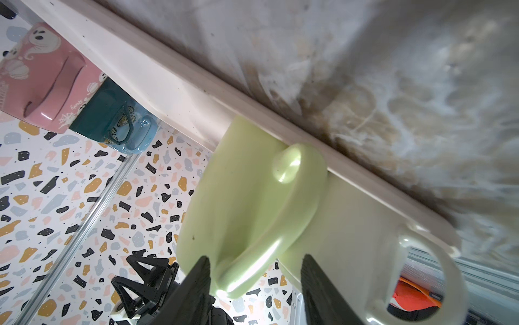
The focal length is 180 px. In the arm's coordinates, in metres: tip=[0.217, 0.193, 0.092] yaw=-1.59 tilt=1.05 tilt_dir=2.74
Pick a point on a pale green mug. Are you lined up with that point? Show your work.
Pale green mug: at (238, 197)
Spot straight below the gripper: (253, 265)
Gap right in the image ~ -0.025 m
Gap up in the image ~ -0.005 m (measured in the arm's xy plane; from this camera angle, the point appears above the landing spot)
Image right, in the arm's axes = (cos(yaw), sin(yaw)) = (cos(-1.59), sin(-1.59)) = (-0.019, -1.000)
Image up, in the arm's axes = (-sin(yaw), cos(yaw)) = (1.000, -0.019)
Move = gap right * image right + gap up * image up = -0.025 * (-0.019, -1.000) + (-0.005) * (1.000, -0.019) = (-0.005, 0.025) m
Target = tip + move = (0.217, 0.193) + (-0.005, 0.025) = (0.212, 0.218) m
Distance to move = sqrt((-0.005)**2 + 0.025**2) = 0.025 m
Lined up (within 0.02 m)? 0.025 >= 0.02, so no
